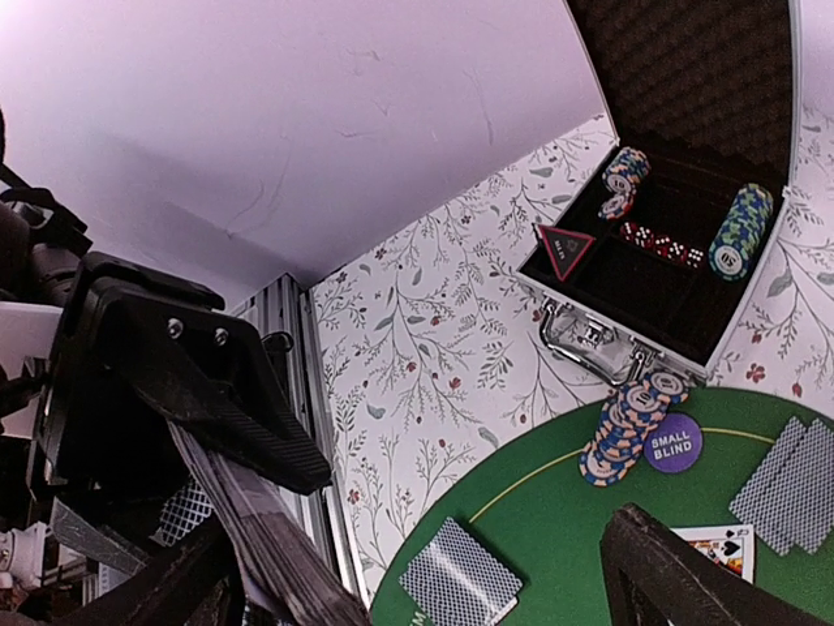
Would you agree or disagree that, from the camera's view, the purple disc is not on the gripper's right?
Answer:
disagree
Gripper's leading side when heading for the purple disc, camera view: right or left?
Answer:
right
